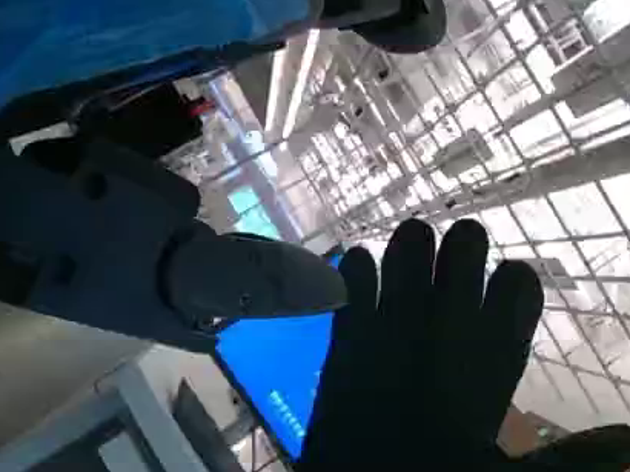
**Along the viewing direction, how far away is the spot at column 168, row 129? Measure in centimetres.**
About 150.3 centimetres from the camera.

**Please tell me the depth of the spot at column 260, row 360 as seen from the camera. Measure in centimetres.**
Roughly 117.2 centimetres.

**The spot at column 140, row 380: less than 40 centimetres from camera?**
no

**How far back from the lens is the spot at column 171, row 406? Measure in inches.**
The camera is 43.5 inches from the spot at column 171, row 406.

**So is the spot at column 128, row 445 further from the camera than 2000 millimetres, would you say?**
no

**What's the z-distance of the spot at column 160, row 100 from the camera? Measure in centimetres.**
149.5 centimetres from the camera.

